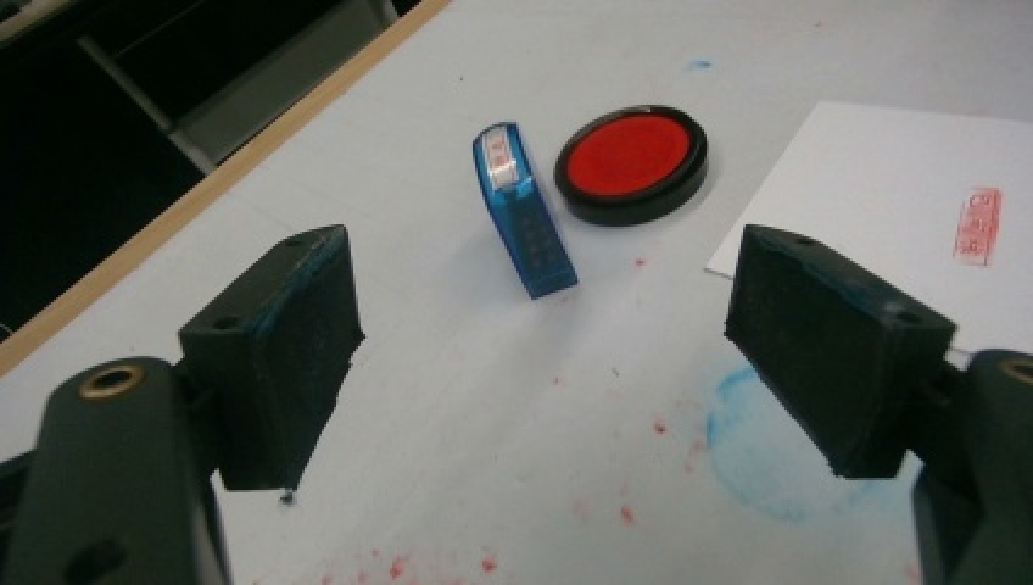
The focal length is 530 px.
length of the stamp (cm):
7
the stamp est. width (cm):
2
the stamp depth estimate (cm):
19
